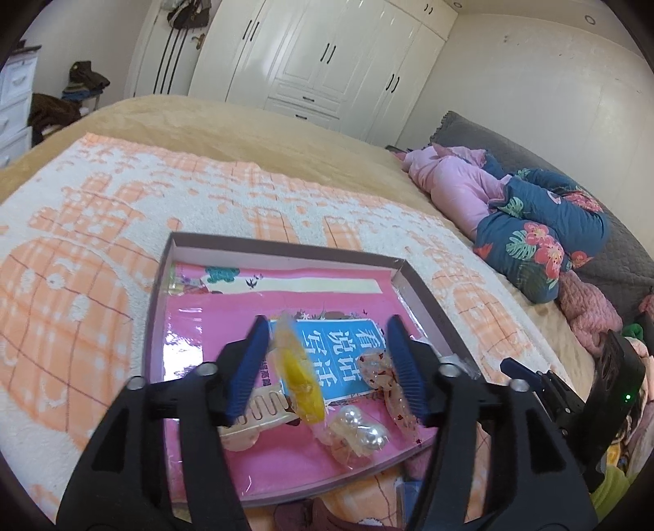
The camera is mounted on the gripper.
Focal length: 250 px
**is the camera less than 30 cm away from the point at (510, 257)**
nope

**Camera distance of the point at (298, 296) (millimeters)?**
265 mm

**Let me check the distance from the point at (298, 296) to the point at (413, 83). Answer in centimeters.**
303 cm

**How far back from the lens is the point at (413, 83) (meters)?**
2.24 m

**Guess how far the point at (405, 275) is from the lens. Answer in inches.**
14 in

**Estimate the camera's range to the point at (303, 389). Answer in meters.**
0.13 m

